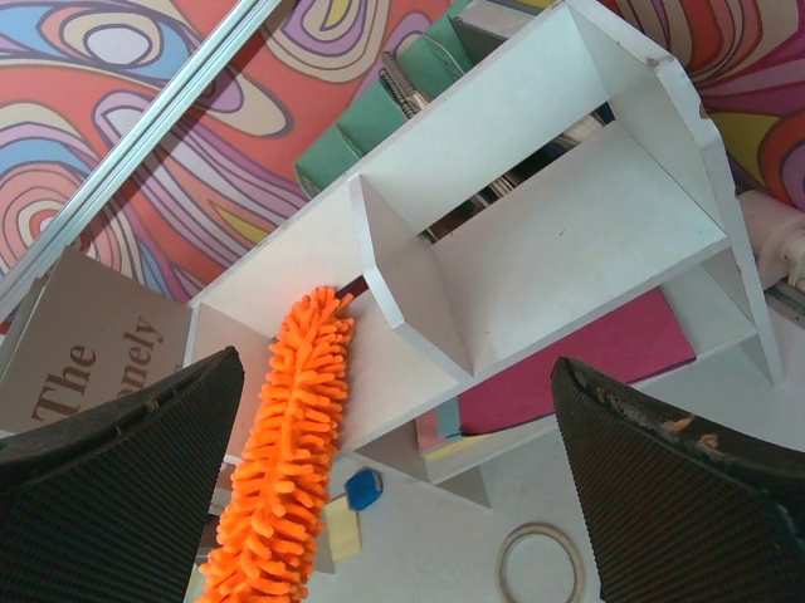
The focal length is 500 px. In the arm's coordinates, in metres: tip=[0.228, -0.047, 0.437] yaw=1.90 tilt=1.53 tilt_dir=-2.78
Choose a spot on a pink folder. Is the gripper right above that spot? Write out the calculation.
Pink folder: pixel (633, 344)
Spot straight below the gripper: (609, 504)
Offset right in the image ≈ 0.019 m
Offset up in the image ≈ 0.149 m
Image right, in the arm's axes = (cos(yaw), sin(yaw)) = (cos(1.90), sin(1.90)) = (-0.323, 0.946)
Image up, in the arm's axes = (-sin(yaw), cos(yaw)) = (-0.946, -0.323)
Move = offset right × image right + offset up × image up = 0.019 × (-0.323, 0.946) + 0.149 × (-0.946, -0.323) = (-0.147, -0.030) m
New position = tip + move = (0.228, -0.047) + (-0.147, -0.030) = (0.081, -0.077) m
Distance to move = √((-0.147)² + (-0.030)²) = 0.150 m
Lined up (within 0.02 m)? 0.150 ≥ 0.02, so no
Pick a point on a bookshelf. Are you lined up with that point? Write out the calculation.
Bookshelf: pixel (633, 214)
Spot straight below the gripper: (609, 504)
Offset right in the image ≈ 0.063 m
Offset up in the image ≈ 0.181 m
Image right, in the arm's axes = (cos(yaw), sin(yaw)) = (cos(1.90), sin(1.90)) = (-0.323, 0.946)
Image up, in the arm's axes = (-sin(yaw), cos(yaw)) = (-0.946, -0.323)
Move = offset right × image right + offset up × image up = 0.063 × (-0.323, 0.946) + 0.181 × (-0.946, -0.323) = (-0.192, 0.001) m
New position = tip + move = (0.228, -0.047) + (-0.192, 0.001) = (0.036, -0.046) m
Distance to move = √((-0.192)² + 0.001²) = 0.192 m
Lined up (within 0.02 m)? 0.192 ≥ 0.02, so no
